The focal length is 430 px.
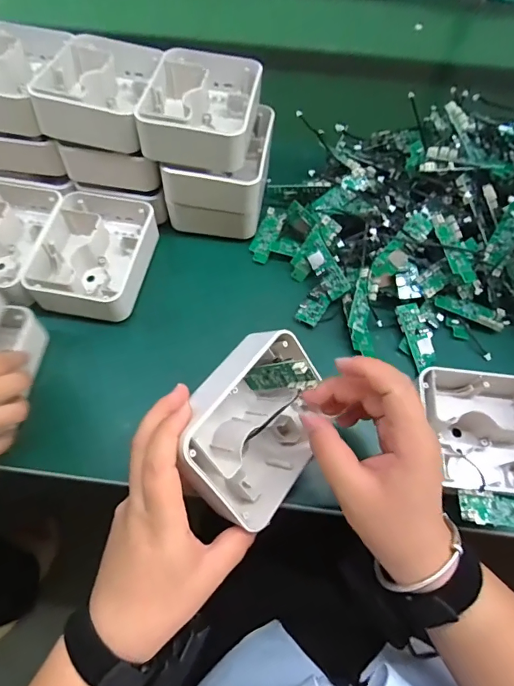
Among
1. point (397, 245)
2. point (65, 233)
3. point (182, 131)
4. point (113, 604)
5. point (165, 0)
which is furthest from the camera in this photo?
point (165, 0)

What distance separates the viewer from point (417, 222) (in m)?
0.416

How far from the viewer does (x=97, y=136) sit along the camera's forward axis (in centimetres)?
40.7

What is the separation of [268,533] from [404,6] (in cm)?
91.3

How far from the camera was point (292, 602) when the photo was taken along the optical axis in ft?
1.623

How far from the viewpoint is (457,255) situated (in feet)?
1.353

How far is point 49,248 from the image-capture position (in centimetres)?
44.1

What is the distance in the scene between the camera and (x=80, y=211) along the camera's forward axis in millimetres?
470

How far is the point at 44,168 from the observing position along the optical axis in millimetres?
459

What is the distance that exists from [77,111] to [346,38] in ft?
2.260

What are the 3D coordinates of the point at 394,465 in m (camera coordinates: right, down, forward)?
(0.085, 0.076, 0.269)

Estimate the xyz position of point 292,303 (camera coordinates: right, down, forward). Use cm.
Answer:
(3.8, -4.2, 45.9)

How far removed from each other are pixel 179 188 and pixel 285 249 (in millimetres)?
125

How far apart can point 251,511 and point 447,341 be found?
0.252 m

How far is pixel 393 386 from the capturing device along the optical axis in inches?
10.74

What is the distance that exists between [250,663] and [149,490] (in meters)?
0.229

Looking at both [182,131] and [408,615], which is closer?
[408,615]

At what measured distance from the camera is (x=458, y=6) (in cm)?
74.2

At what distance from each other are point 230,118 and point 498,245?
292mm

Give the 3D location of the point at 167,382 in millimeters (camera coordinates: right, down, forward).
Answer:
(-93, 41, 450)

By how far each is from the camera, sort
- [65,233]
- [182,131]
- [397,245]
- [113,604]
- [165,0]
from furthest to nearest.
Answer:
[165,0]
[65,233]
[397,245]
[182,131]
[113,604]

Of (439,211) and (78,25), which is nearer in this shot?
(439,211)

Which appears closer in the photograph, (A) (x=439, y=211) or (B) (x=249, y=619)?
(A) (x=439, y=211)
